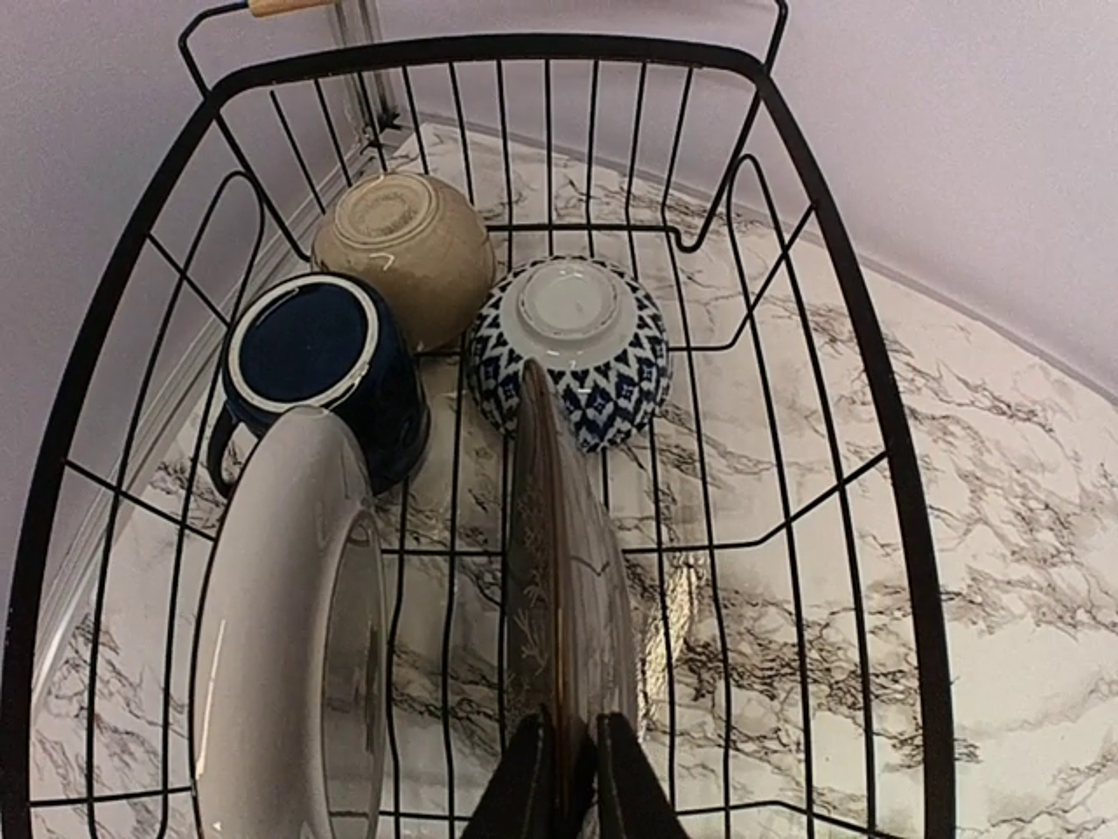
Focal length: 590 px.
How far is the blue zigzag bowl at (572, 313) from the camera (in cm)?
30.5
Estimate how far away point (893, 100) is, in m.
0.30
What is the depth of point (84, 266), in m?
0.27
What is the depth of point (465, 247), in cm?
31.0
